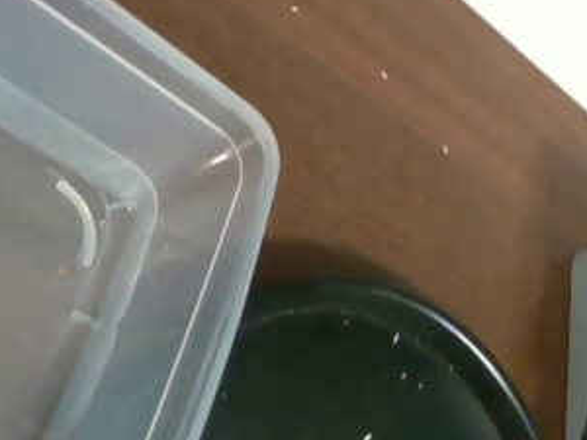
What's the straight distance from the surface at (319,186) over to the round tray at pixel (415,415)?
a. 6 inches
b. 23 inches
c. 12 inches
a
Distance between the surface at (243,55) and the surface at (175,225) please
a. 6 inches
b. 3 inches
a
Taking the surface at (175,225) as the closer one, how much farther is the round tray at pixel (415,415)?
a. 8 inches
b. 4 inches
b
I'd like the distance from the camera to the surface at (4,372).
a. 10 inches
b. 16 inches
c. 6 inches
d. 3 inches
a
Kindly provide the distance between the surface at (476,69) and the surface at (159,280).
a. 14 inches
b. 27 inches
a
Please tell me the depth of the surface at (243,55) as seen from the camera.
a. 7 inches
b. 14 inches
b
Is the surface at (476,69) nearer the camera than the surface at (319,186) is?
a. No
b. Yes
a
